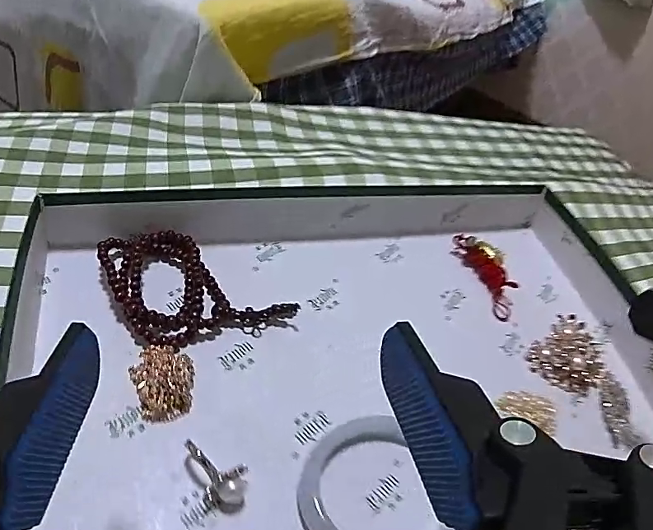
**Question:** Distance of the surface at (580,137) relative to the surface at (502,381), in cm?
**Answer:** 46.3 cm

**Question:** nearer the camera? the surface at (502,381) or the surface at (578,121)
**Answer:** The surface at (502,381)

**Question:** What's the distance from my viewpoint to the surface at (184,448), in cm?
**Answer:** 19.2 cm

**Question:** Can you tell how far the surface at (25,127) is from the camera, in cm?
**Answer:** 33.4 cm

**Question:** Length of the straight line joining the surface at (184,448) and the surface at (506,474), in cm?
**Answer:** 15.1 cm

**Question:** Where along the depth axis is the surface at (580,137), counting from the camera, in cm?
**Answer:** 58.4 cm

